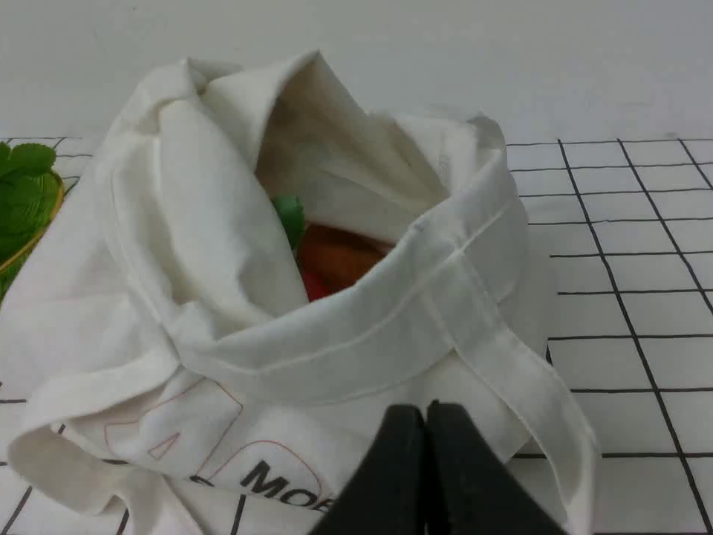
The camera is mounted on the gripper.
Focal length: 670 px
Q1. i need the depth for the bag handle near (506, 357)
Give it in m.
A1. 0.238

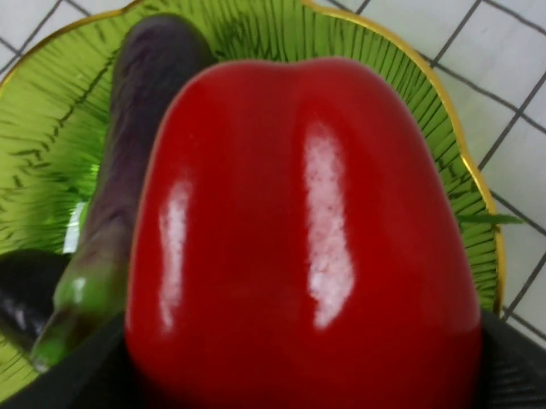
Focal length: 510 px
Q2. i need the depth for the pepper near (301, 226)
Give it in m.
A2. 0.085

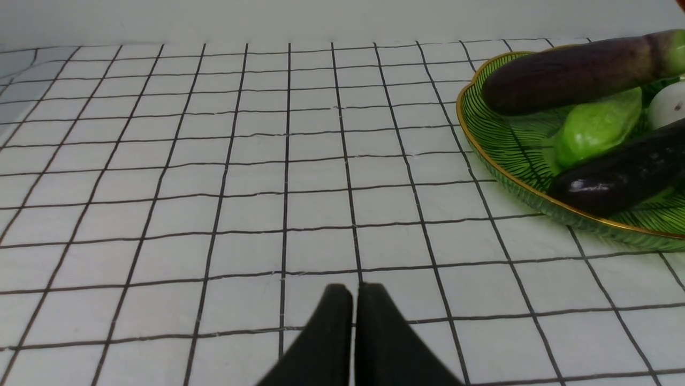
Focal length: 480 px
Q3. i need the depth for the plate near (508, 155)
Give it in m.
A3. 0.397

